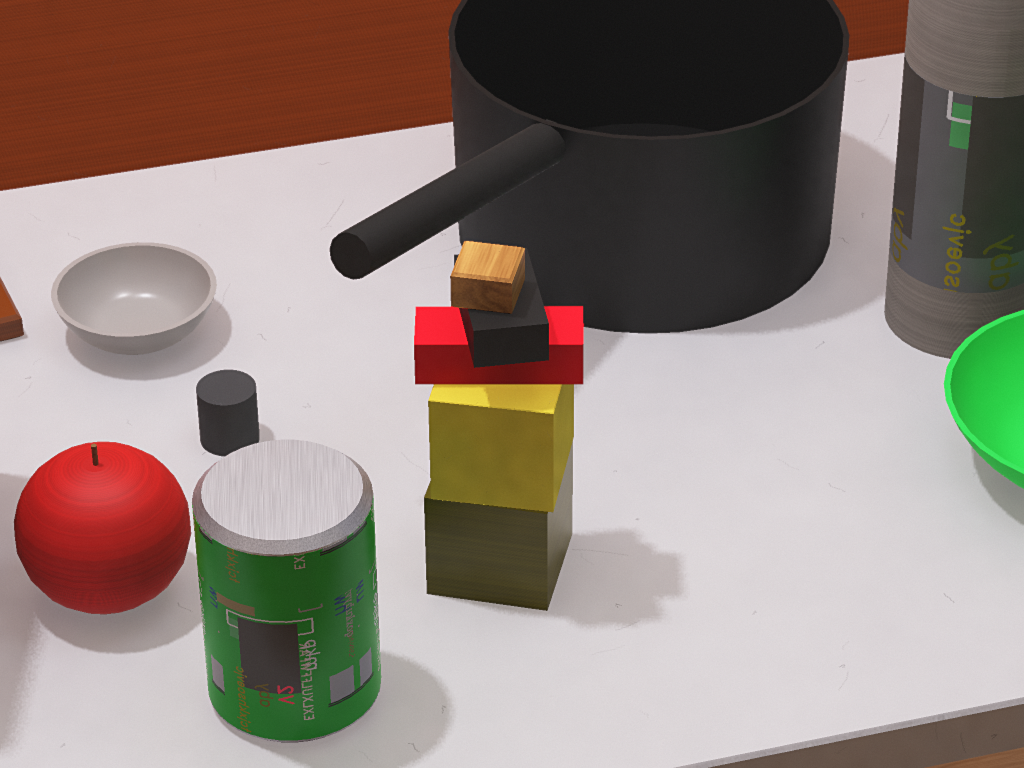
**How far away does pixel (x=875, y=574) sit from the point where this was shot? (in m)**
1.39 m

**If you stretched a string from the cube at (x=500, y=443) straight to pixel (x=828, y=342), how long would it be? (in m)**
0.27 m

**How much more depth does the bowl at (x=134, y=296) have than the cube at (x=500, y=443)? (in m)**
0.24 m

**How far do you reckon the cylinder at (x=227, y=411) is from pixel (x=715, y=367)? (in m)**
0.24 m

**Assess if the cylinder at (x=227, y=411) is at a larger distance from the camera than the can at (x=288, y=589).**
yes

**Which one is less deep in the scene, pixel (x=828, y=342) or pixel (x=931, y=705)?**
pixel (x=931, y=705)

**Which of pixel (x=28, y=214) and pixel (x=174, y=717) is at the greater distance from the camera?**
pixel (x=28, y=214)

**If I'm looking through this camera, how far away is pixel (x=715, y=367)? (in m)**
1.52 m

